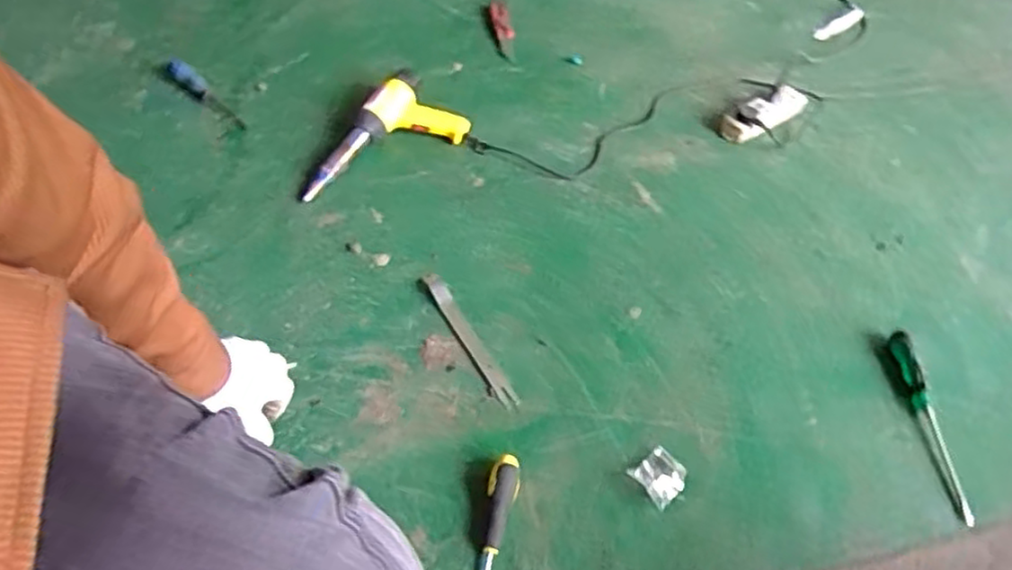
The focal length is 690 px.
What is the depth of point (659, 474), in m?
0.835
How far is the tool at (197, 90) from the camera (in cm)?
120.5
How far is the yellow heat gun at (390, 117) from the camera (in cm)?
113.6
